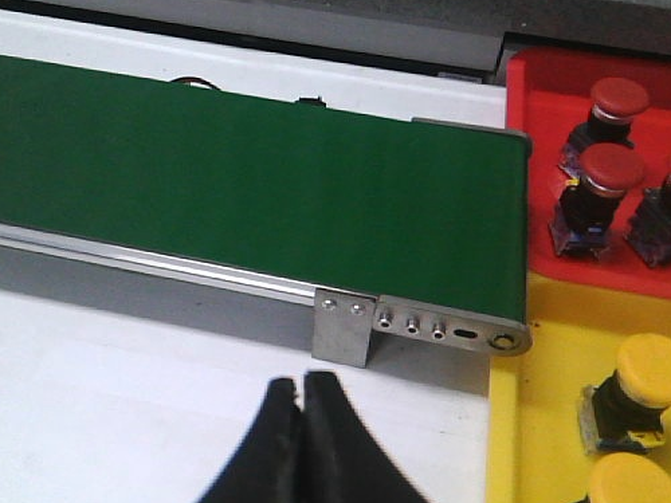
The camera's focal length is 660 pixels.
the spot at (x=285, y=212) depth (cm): 39
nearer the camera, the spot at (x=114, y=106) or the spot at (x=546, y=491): spot at (x=546, y=491)
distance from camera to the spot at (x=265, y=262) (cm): 36
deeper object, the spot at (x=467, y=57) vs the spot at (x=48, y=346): spot at (x=467, y=57)
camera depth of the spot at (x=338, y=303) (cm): 36
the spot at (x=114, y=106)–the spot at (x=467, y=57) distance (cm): 31
